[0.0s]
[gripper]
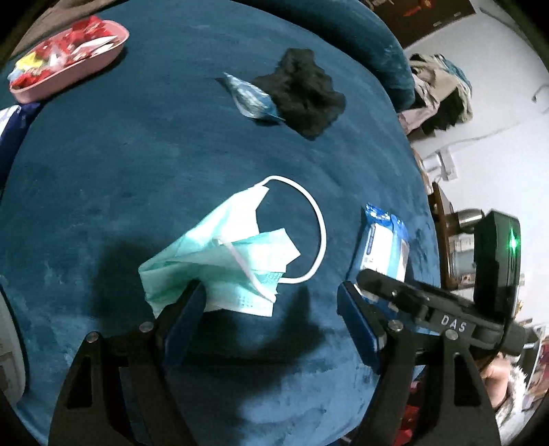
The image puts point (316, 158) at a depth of 207 millimetres.
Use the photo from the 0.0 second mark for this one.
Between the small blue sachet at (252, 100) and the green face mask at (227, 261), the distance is 141 millimetres.
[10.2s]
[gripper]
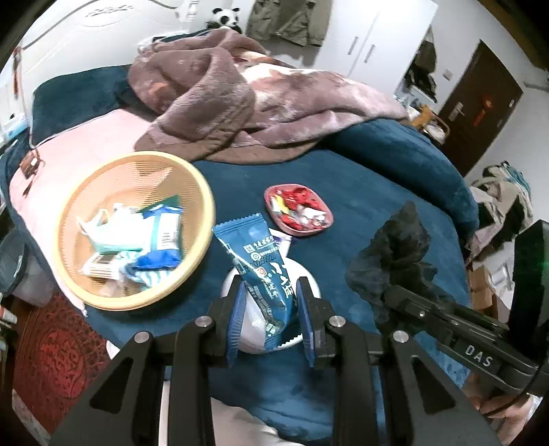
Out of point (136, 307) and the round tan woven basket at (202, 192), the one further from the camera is the round tan woven basket at (202, 192).
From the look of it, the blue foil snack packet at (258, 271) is 110 millimetres from the camera.
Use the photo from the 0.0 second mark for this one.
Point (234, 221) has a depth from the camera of 133 millimetres.
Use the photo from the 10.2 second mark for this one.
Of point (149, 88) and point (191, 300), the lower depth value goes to point (191, 300).
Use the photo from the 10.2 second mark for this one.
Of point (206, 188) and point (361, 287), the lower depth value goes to point (361, 287).
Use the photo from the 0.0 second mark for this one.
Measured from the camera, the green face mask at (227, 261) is 103 millimetres away.
